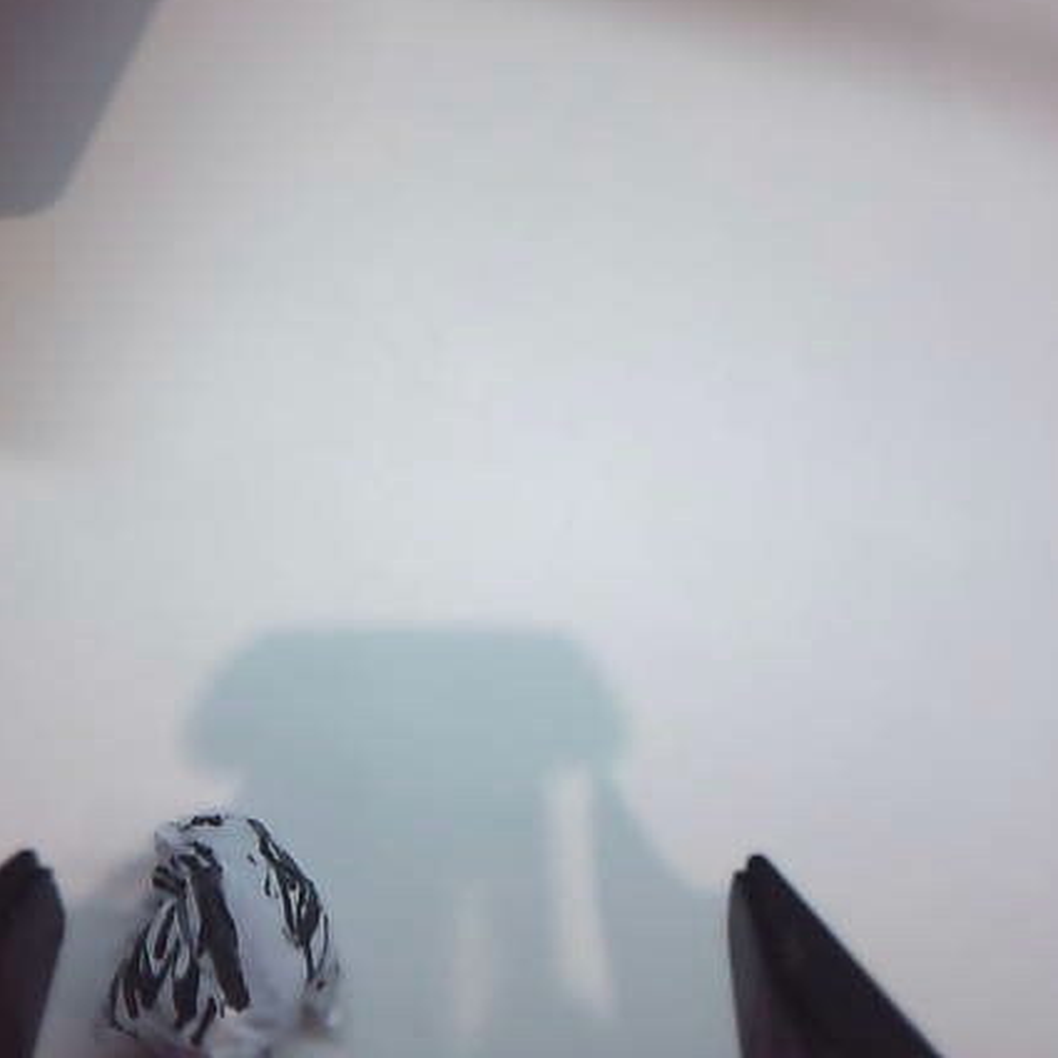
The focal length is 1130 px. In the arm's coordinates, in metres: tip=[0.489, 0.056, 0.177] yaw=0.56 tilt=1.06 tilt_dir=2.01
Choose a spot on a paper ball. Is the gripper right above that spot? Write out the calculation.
Paper ball: at (222, 937)
Spot straight below the gripper: (313, 985)
Gap right in the image ≈ -0.016 m
Gap up in the image ≈ 0.006 m
Image right, in the arm's axes = (cos(yaw), sin(yaw)) = (cos(0.56), sin(0.56)) = (0.847, 0.531)
Image up, in the arm's axes = (-sin(yaw), cos(yaw)) = (-0.531, 0.847)
Move = gap right × image right + gap up × image up = -0.016 × (0.847, 0.531) + 0.006 × (-0.531, 0.847) = (-0.017, -0.003) m
Target = tip + move = (0.489, 0.056) + (-0.017, -0.003) = (0.472, 0.053) m
Length of the move = √((-0.017)² + (-0.003)²) = 0.017 m
Lined up (within 0.02 m)? 0.017 < 0.02, so yes
